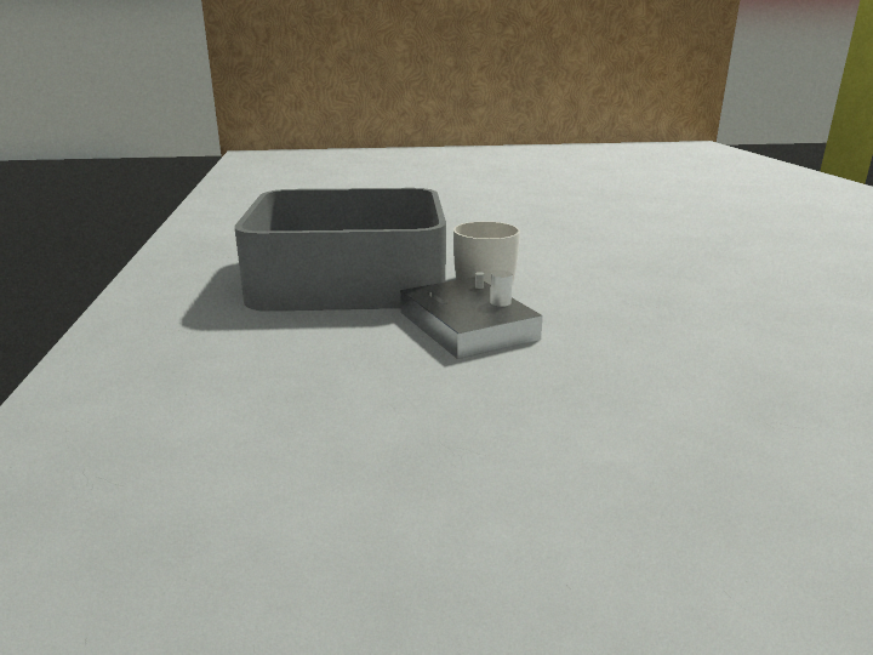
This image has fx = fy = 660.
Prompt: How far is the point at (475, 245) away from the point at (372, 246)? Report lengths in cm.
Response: 8.2 cm

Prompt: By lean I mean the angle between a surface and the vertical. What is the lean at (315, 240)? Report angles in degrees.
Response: 0 degrees

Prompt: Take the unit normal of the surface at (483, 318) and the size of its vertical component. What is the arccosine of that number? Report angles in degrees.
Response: 0 degrees

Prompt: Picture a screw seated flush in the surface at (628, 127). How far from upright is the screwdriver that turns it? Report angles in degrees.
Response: 90 degrees

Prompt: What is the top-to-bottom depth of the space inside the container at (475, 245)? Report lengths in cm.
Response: 3.4 cm

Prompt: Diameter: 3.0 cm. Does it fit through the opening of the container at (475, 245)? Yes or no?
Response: yes

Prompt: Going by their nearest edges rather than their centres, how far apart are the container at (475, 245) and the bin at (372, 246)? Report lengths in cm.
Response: 0.8 cm

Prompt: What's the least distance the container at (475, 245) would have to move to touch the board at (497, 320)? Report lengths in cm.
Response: 1.3 cm

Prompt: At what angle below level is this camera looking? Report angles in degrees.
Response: 24 degrees

